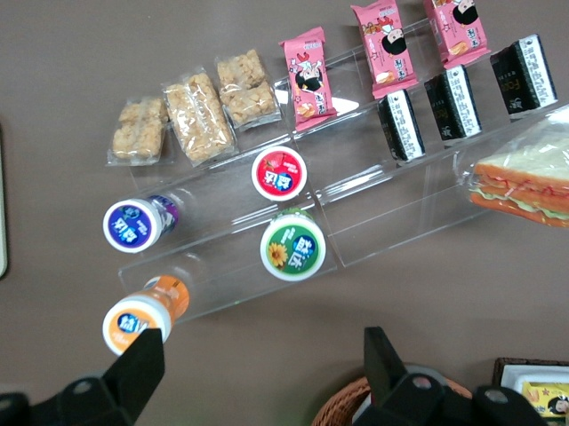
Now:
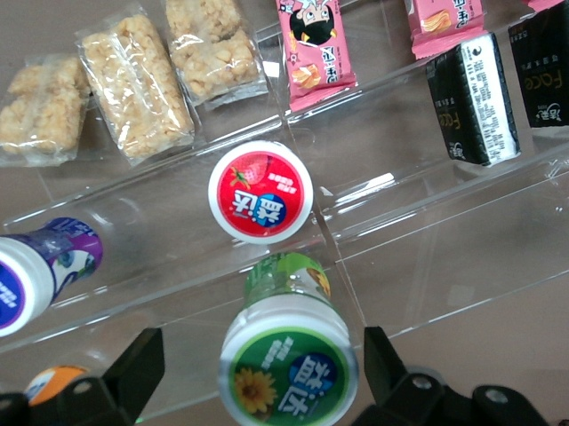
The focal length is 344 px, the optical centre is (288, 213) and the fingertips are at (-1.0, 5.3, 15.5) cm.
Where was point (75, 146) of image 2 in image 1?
[158, 154]
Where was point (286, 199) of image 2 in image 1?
[292, 175]
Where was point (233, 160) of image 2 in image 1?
[265, 155]
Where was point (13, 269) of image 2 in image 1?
[146, 213]
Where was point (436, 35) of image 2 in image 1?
[386, 84]
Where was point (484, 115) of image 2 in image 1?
[403, 132]
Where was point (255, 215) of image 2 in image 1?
[276, 184]
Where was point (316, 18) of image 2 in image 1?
[311, 75]
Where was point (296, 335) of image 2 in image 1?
[296, 227]
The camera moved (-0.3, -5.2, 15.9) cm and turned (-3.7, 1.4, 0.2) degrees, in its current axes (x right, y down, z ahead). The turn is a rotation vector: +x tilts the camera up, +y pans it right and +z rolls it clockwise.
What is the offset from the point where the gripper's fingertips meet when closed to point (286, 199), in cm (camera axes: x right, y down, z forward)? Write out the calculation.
Same point in image 1: (292, 175)
Lens distortion: small
Without the rotation = (292, 175) rotated by (3.7, -1.4, -0.2) degrees = (283, 152)
Disparity in y = 152 - 199 = -47 px
Pixels from centre = 152 - 213 = -61 px
Depth = (focal length × move down - pixels from centre × move ahead) / disparity = (344 × (-5.2) - (-61) × 15.9) / (-47) = (-1788.8 - (-969.9)) / (-47) = -818.9 / (-47) = 17.4 cm
Right of the camera = (x - centre x) × depth / focal length = (286 - 288) × 17.4 / 344 = -0.1 cm
Down from the camera = (y - centre y) × depth / focal length = (199 - 213) × 17.4 / 344 = -0.7 cm
Offset = (right, down, depth) - fingertips = (-0.1, -0.7, 17.4) - (-1.0, 5.3, 15.5) = (0.9, -6.0, 1.9) cm
Between the fingers? no
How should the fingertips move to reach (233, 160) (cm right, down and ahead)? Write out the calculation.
Same point in image 1: (265, 155)
Lens distortion: small
Without the rotation = (265, 155) rotated by (3.7, -1.4, -0.2) degrees = (256, 132)
Disparity in y = 132 - 160 = -28 px
Pixels from centre = 132 - 213 = -81 px
Depth = (focal length × move down - pixels from centre × move ahead) / disparity = (344 × (-5.2) - (-81) × 15.9) / (-28) = (-1788.8 - (-1287.9)) / (-28) = -500.9 / (-28) = 17.9 cm
Right of the camera = (x - centre x) × depth / focal length = (233 - 288) × 17.9 / 344 = -2.9 cm
Down from the camera = (y - centre y) × depth / focal length = (160 - 213) × 17.9 / 344 = -2.8 cm
Offset = (right, down, depth) - fingertips = (-2.9, -2.8, 17.9) - (-1.0, 5.3, 15.5) = (-1.9, -8.1, 2.4) cm
Between the fingers? no
